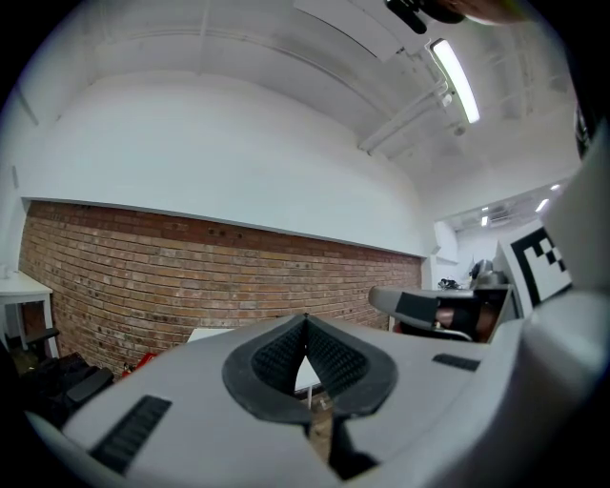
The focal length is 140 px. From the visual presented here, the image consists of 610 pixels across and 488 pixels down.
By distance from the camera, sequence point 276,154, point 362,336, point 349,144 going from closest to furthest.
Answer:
point 362,336
point 276,154
point 349,144

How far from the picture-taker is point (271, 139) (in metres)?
1.07

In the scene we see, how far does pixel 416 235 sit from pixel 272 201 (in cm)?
248.0

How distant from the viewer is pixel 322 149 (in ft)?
4.45

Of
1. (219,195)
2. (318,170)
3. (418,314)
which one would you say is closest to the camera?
(418,314)

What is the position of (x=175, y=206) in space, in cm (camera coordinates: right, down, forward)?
(-75.6, -22.2, 66.1)

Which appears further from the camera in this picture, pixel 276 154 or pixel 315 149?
pixel 315 149

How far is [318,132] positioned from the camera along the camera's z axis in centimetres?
139.8

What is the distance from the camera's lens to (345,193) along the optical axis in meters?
1.37

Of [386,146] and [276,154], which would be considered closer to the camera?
[276,154]

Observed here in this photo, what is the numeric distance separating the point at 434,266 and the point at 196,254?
11.805 ft

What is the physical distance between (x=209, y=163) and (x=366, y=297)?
72.72 inches

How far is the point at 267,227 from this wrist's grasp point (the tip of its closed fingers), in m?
0.88

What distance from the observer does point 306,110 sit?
1.40 m

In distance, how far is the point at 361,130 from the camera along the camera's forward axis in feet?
5.88

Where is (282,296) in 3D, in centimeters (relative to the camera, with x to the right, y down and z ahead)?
(-16.6, 39.1, 101.9)

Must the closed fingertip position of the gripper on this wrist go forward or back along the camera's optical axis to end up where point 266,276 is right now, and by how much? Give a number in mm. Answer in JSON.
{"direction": "forward", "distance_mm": 883}

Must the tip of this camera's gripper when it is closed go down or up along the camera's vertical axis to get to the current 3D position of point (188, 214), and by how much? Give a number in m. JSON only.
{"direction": "up", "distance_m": 0.228}

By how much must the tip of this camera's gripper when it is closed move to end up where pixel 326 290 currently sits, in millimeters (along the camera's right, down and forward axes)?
(178, 350, 1103)

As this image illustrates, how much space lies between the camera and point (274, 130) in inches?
43.43

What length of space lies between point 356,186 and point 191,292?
177.3 centimetres

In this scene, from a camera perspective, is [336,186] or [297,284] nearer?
[297,284]

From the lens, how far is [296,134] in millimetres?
1224

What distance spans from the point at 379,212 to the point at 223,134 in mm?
1780

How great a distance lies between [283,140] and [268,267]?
1114 mm

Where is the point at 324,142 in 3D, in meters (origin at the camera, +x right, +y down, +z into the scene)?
(0.216, -1.133, 1.400)

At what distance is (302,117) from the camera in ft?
4.37
